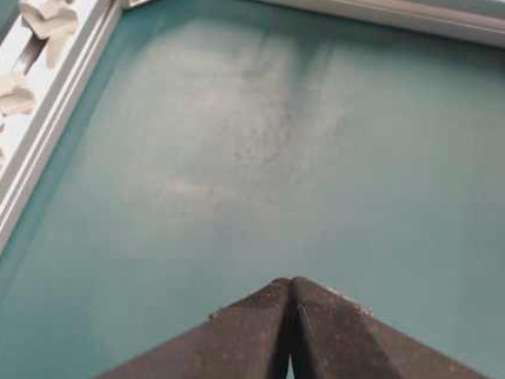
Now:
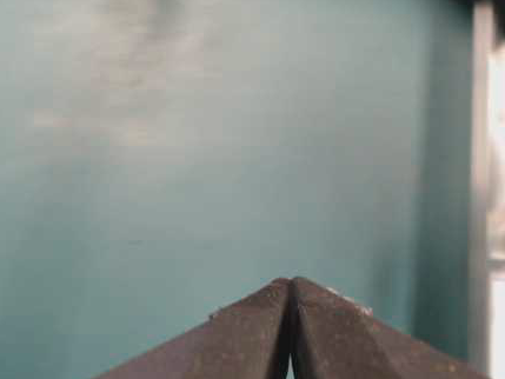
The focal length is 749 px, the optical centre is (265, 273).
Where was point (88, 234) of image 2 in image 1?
[224, 301]
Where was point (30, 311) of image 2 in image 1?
hidden
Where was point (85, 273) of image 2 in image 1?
hidden
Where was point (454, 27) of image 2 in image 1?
out of view
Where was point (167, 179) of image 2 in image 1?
[301, 253]
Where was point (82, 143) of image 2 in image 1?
[221, 213]
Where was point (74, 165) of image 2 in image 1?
[212, 233]
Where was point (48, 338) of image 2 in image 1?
out of view
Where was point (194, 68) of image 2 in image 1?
[328, 150]
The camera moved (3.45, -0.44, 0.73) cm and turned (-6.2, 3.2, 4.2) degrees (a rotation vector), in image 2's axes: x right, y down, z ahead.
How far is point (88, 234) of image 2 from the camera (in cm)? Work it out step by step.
Match in image 1: (224, 301)
Lens distortion: small
With the camera's turn undone = (224, 301) rotated by (6.2, -3.2, -4.2) degrees = (181, 224)
Parallax in x = 181 - 88 = 93 px
Pixels from centre = 181 - 265 = -84 px
Depth = (focal length · move right - pixels from centre · move ahead) / parallax = (749 · 3.45 - (-84) · 0.73) / 93 = (2584.05 - (-61.32)) / 93 = 2645.37 / 93 = 28.4 cm
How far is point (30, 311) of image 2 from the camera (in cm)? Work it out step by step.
Match in image 1: hidden, so can't triangulate
Estimated depth ≈ 27.0 cm
